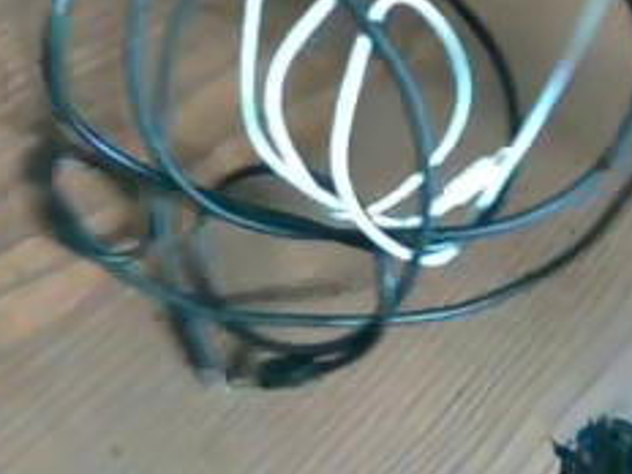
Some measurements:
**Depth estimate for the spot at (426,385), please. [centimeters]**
38.0 centimeters.

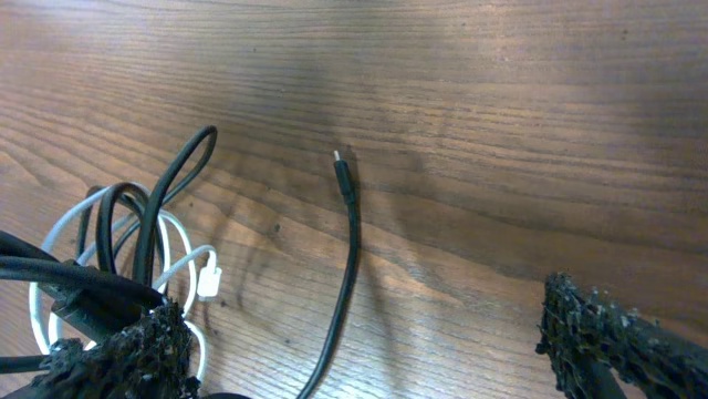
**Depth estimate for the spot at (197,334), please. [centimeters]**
22.3 centimeters.

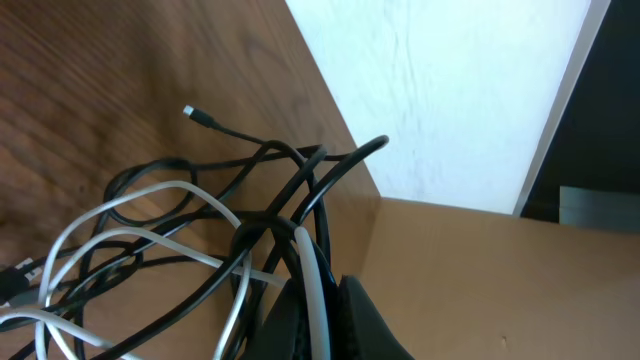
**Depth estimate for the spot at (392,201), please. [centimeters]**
96.9 centimeters.

